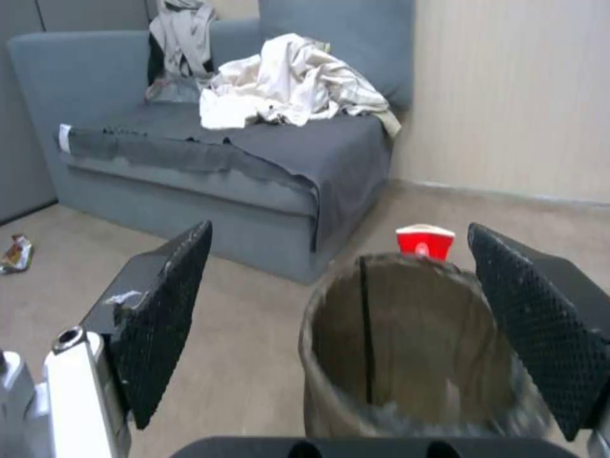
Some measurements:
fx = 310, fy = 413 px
Of pixel <351, 196> and pixel <554, 48>, the shallower in depth is pixel <351, 196>.
Pixel <89, 238> is at a depth of 46.0 in.
Pixel <440, 28> appears at a camera distance of 46.2 in.
The Euclidean distance from pixel <89, 238> to pixel <362, 426> measures 49.5 in.
The depth of pixel <463, 83> is 47.0 in.
Looking through the camera, pixel <230, 83> is about 46.8 in away.
Relative to the camera, pixel <362, 426> sits at a depth of 10.1 in.
